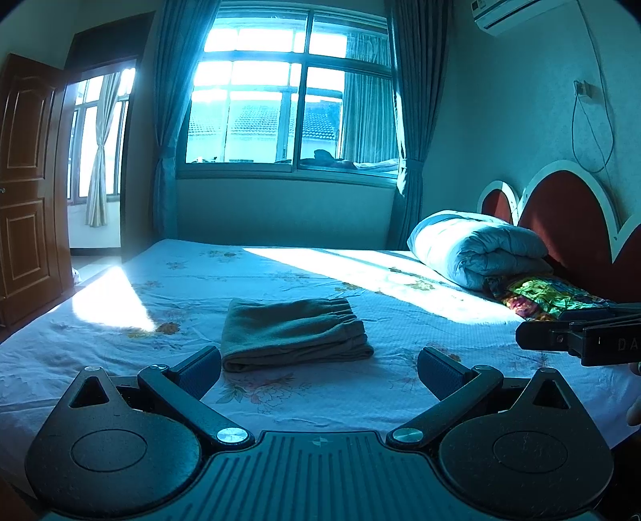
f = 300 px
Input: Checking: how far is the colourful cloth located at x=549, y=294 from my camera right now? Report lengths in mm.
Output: 822 mm
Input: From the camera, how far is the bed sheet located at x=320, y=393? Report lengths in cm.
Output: 46.4 cm
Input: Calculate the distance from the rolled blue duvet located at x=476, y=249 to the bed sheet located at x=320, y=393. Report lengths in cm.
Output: 88.6 cm
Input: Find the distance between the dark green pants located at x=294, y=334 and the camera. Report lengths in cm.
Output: 58.6 cm
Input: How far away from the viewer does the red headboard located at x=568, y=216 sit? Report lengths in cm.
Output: 99.7 cm
